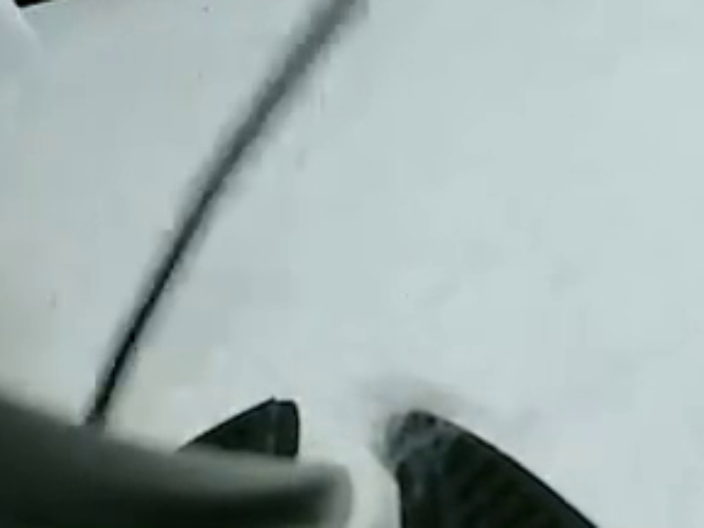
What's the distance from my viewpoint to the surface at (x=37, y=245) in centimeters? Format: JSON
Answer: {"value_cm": 36.5}
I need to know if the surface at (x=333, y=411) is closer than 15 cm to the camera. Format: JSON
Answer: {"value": false}
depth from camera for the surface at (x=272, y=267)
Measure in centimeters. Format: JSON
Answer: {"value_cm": 32.3}
